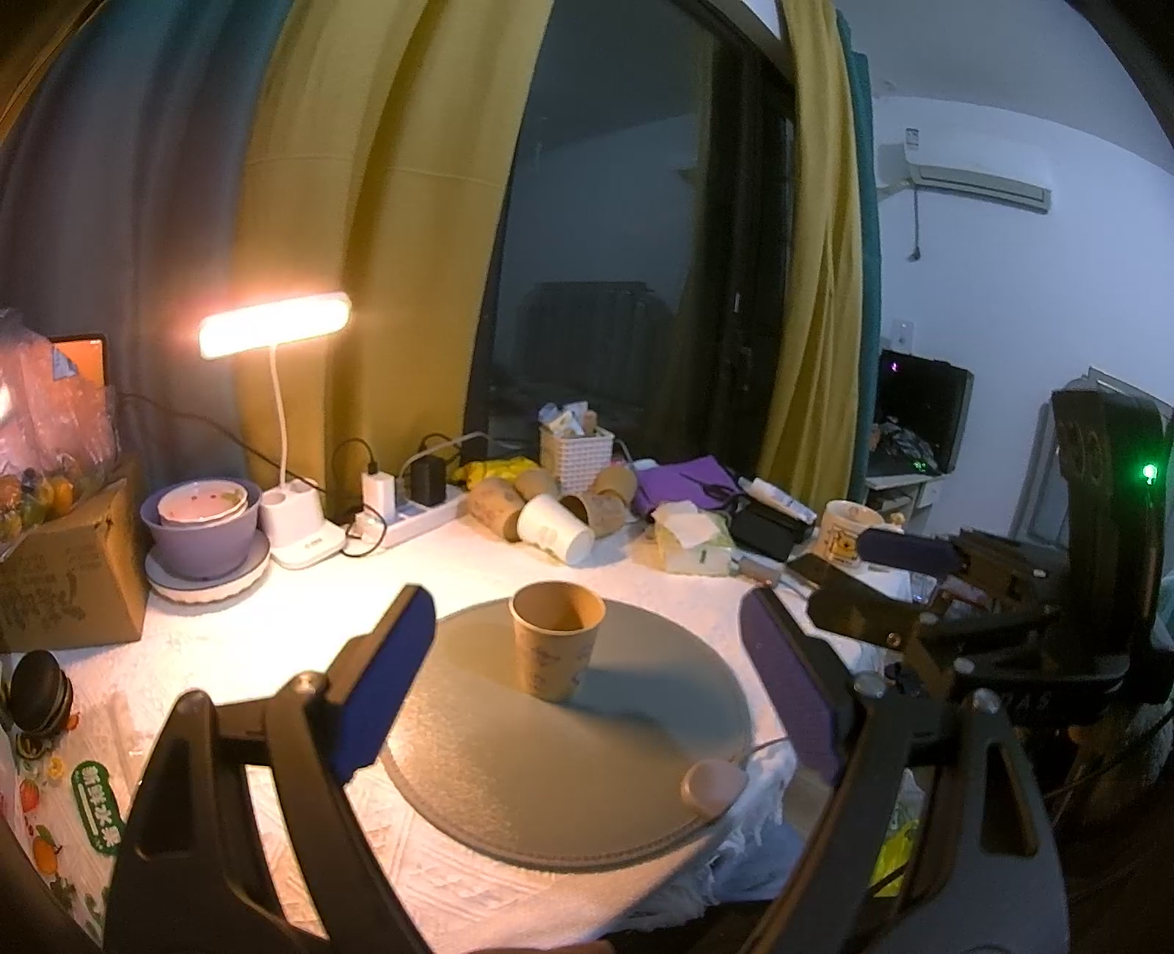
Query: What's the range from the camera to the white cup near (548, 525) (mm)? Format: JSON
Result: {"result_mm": 554}
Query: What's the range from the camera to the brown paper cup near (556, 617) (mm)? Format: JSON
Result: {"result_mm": 365}
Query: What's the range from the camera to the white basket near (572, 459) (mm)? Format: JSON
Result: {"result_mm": 713}
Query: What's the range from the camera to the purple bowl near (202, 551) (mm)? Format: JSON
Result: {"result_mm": 339}
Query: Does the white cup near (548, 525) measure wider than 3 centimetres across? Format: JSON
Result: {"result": true}
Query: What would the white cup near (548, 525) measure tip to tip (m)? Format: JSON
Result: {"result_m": 0.099}
